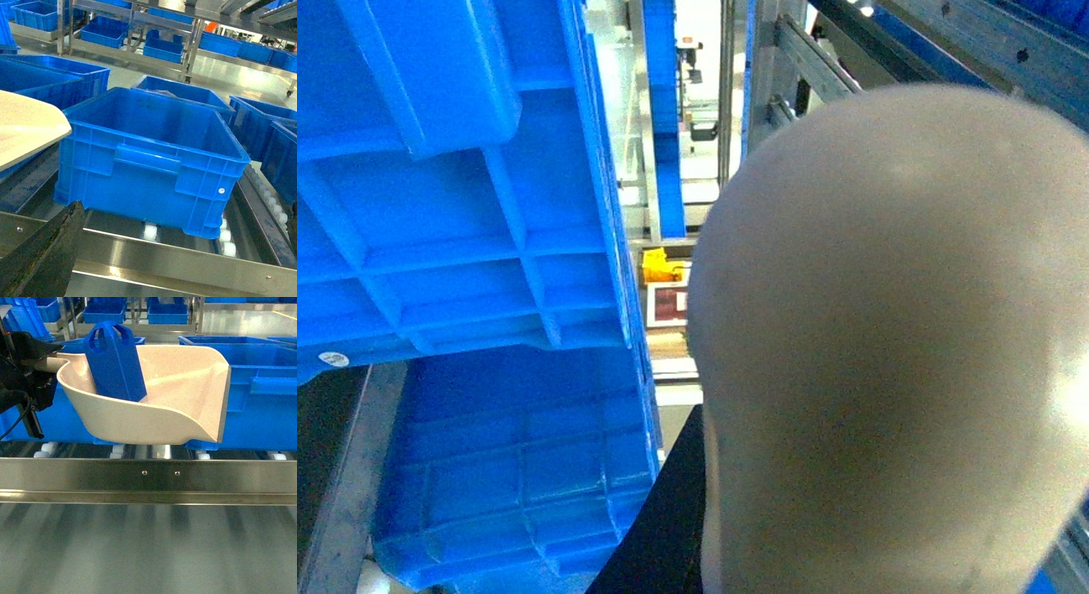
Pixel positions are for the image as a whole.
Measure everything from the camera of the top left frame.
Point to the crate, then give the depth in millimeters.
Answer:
[151,161], 370 millimeters

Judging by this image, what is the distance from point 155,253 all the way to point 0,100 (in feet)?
0.99

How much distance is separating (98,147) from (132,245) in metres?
0.16

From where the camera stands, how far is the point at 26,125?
1.033 ft

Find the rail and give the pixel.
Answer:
[145, 263]

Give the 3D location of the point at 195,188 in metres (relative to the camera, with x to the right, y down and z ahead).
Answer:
(0.076, 0.065, 0.396)

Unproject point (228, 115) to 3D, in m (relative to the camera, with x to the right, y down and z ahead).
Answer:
(0.261, -0.106, 0.796)

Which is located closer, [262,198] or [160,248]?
[160,248]

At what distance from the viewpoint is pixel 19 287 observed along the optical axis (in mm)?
62

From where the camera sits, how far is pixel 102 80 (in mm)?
1066

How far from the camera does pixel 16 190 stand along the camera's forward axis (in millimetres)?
428

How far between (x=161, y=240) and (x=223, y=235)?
0.12 meters

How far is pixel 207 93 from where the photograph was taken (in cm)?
115.4

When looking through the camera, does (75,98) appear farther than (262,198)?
Yes

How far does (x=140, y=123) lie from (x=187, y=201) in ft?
1.41

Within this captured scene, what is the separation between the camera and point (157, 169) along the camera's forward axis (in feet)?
1.22

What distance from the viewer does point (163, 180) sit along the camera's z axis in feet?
1.30

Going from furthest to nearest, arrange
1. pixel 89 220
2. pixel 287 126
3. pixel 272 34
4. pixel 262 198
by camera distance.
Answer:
pixel 272 34
pixel 287 126
pixel 262 198
pixel 89 220

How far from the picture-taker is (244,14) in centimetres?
99.3
